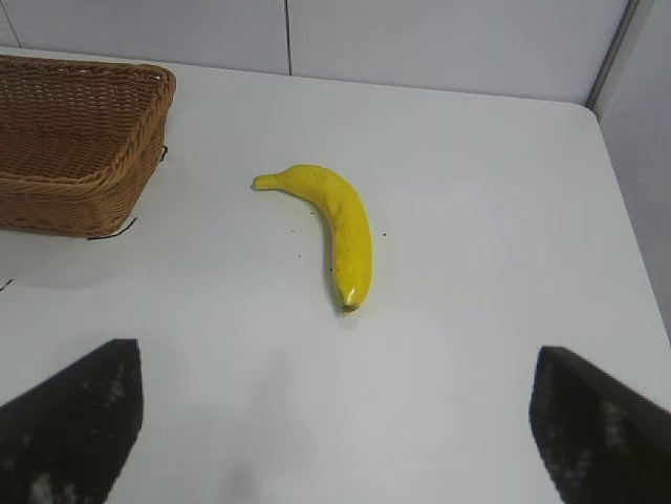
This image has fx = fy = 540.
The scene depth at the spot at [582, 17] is 0.587 meters.
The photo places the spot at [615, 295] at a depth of 0.456 meters.
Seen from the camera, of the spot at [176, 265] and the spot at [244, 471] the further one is the spot at [176, 265].
